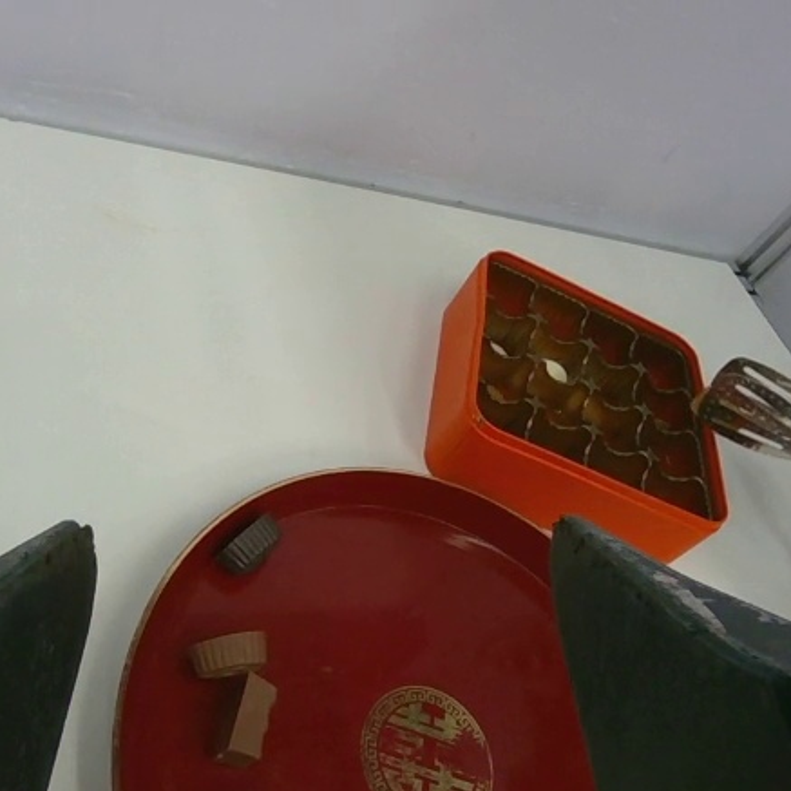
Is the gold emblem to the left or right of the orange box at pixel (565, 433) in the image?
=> Left
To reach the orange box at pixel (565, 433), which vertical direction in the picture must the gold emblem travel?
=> Up
